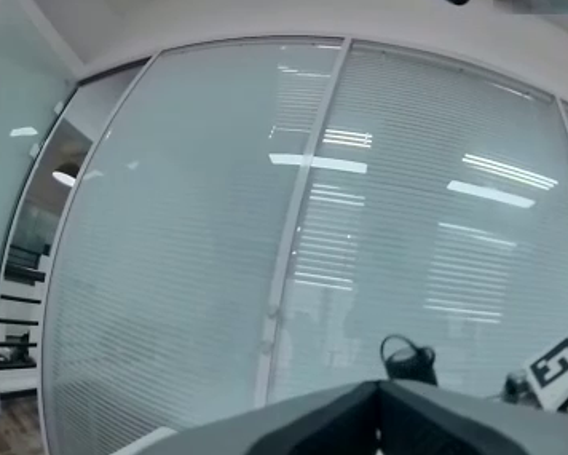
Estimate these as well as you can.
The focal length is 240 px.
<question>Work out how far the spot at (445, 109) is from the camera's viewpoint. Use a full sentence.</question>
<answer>The camera is separated from the spot at (445, 109) by 30.8 inches.</answer>
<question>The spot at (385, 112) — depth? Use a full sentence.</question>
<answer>The z-distance from the camera to the spot at (385, 112) is 32.5 inches.</answer>
